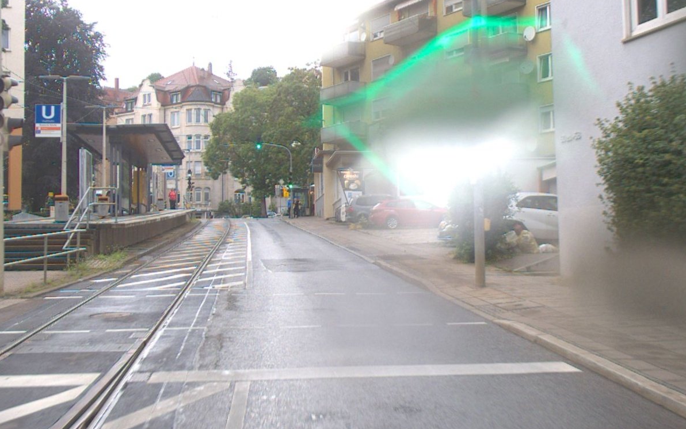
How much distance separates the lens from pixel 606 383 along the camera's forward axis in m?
7.66

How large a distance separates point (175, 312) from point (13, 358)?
375 centimetres

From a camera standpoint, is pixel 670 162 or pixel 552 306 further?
pixel 552 306

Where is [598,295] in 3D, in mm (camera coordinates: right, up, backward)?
(3757, -1130, -13631)

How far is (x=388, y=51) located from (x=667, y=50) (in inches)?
2009

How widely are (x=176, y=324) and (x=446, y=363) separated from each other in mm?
4092

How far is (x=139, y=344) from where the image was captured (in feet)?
32.6

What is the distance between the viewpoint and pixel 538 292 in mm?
14078

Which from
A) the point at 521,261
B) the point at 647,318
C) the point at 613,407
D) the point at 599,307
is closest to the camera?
the point at 613,407

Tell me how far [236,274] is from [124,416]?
42.3 ft

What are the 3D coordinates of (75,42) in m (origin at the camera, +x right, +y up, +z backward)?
(-22.93, 14.08, -79.80)

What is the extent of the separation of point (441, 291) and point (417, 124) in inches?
1839

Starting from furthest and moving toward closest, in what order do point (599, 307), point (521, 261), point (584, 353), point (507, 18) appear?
point (507, 18)
point (521, 261)
point (599, 307)
point (584, 353)

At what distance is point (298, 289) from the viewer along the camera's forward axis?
630 inches

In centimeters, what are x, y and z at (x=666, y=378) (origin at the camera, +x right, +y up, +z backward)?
(259, -125, -743)

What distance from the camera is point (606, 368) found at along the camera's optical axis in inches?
323

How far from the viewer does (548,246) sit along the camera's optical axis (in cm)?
2225

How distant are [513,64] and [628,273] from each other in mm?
43460

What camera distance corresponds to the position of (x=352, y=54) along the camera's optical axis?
6628cm

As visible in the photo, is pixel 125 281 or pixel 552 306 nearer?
pixel 552 306

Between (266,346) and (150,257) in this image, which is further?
(150,257)

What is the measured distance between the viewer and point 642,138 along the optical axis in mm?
11578

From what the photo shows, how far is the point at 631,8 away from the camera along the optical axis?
1523 cm
